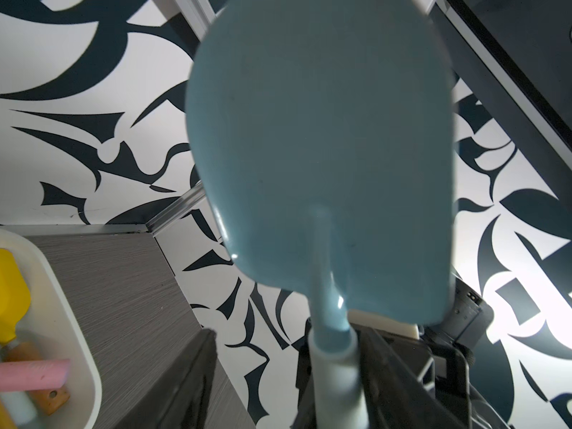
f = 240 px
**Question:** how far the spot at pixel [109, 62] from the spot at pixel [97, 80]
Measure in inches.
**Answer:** The real-world distance between the spot at pixel [109, 62] and the spot at pixel [97, 80] is approximately 1.1 in.

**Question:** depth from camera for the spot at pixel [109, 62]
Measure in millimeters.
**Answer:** The depth of the spot at pixel [109, 62] is 282 mm.

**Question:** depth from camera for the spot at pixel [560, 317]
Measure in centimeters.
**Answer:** The camera sees the spot at pixel [560, 317] at a depth of 59.6 cm.

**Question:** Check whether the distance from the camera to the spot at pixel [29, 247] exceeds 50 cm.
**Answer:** no

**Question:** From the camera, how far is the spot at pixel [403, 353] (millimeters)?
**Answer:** Looking through the camera, the spot at pixel [403, 353] is about 129 mm away.

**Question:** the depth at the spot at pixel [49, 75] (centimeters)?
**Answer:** From the viewpoint of this photo, the spot at pixel [49, 75] is 25.6 cm away.

